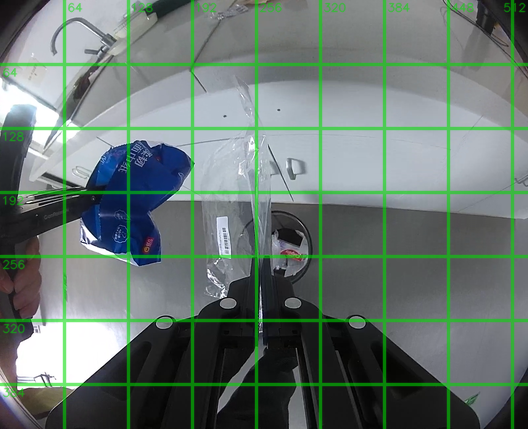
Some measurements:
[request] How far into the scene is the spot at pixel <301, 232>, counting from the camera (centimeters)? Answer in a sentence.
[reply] The distance from the camera to the spot at pixel <301, 232> is 69.3 centimetres.
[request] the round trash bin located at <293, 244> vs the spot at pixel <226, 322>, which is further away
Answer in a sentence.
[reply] Between the round trash bin located at <293, 244> and the spot at pixel <226, 322>, the greater distance from the camera belongs to the round trash bin located at <293, 244>.
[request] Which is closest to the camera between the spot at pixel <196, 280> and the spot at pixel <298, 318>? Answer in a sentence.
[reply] From the camera's viewpoint, the closer of the spot at pixel <196, 280> and the spot at pixel <298, 318> is the spot at pixel <298, 318>.
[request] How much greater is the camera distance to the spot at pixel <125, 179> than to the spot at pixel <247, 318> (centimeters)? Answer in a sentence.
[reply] The extra depth of the spot at pixel <125, 179> over the spot at pixel <247, 318> is 7.2 centimetres.
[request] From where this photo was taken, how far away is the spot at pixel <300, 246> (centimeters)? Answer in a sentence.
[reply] The spot at pixel <300, 246> appears at a camera distance of 71.2 centimetres.
